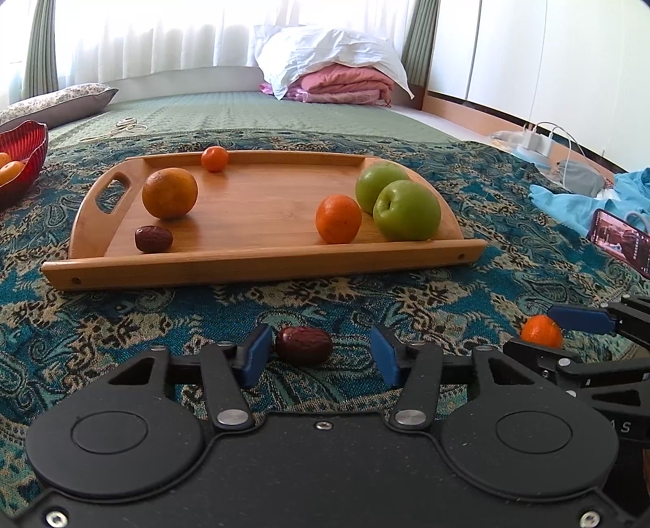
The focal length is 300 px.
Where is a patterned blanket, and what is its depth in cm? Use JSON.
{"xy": [122, 325], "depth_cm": 15.9}
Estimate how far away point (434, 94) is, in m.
1.51
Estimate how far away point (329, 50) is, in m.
1.17
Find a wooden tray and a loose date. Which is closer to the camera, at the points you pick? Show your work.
Wooden tray: pixel (259, 266), depth ≈ 20.2 cm
Loose date: pixel (303, 345), depth ≈ 15.4 cm
Depths: 15.4 < 20.2
Closer to the camera: loose date
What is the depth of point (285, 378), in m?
0.15
